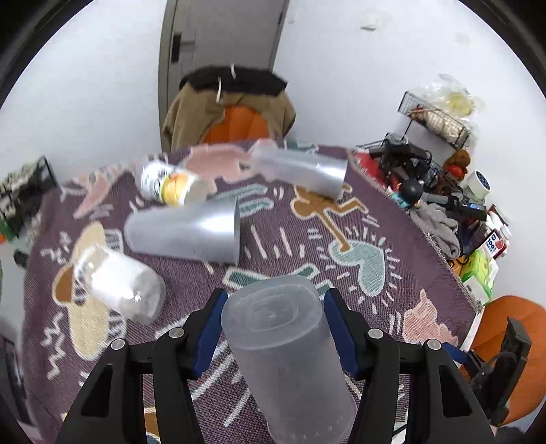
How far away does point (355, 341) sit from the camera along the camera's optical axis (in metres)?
0.070

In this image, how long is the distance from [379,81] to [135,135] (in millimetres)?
1630

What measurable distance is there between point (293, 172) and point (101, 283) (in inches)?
14.46

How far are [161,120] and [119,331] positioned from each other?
5.195ft

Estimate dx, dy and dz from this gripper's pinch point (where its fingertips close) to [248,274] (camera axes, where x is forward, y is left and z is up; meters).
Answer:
(0.144, 0.034, -0.015)

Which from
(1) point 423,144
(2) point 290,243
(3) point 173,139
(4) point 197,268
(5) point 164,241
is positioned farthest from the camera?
(3) point 173,139

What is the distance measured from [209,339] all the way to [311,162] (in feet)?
1.187

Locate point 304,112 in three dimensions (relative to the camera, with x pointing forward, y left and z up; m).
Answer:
(1.220, -0.200, 0.832)

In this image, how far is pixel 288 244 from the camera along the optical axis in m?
0.320

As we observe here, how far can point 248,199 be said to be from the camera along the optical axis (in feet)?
1.210

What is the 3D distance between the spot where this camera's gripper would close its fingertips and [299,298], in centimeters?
1.8

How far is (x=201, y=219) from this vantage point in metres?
0.226

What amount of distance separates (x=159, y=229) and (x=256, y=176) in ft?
0.816

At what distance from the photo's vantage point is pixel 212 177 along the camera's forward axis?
393 millimetres

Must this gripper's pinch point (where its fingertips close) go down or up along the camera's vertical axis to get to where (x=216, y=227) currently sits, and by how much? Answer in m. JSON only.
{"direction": "up", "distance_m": 0.046}

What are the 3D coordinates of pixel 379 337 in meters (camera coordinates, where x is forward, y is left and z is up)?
(0.068, -0.041, -0.039)

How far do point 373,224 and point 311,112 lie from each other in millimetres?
1092

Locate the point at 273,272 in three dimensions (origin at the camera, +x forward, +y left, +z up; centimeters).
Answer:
(28.5, 0.2, -4.8)

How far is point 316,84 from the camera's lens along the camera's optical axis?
1036mm

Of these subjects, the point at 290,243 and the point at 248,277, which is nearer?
the point at 248,277

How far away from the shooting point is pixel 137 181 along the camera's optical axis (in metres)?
0.307

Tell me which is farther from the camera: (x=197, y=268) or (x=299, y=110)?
(x=299, y=110)

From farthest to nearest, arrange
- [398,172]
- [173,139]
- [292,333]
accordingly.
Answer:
[173,139]
[398,172]
[292,333]

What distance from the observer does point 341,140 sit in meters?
1.051

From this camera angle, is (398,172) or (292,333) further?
(398,172)

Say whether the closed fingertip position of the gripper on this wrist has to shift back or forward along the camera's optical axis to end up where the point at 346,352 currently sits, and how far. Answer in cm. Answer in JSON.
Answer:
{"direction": "back", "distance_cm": 5.8}

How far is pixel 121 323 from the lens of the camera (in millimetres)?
190
